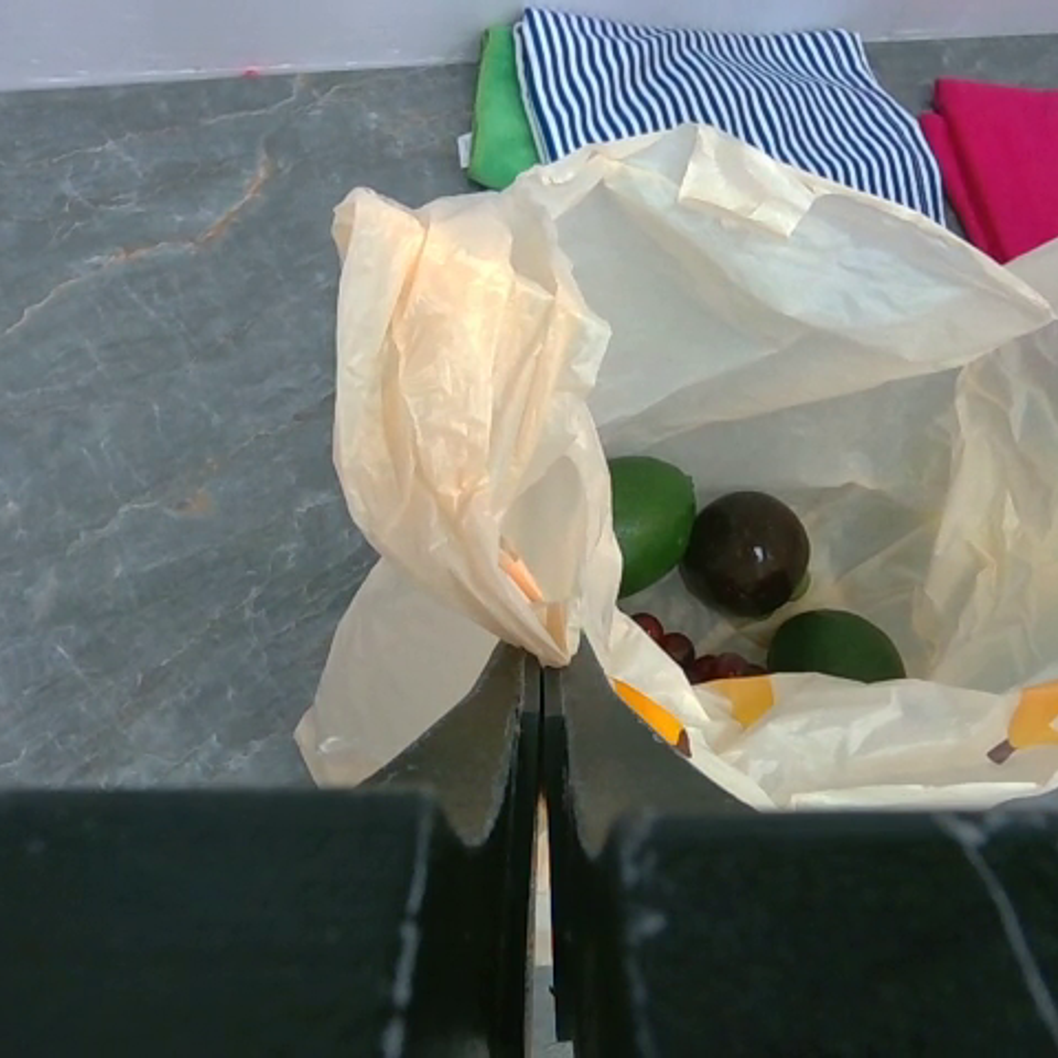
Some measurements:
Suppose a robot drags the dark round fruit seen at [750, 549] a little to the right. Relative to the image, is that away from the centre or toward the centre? Away from the centre
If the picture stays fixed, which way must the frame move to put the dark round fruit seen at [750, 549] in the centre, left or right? Right
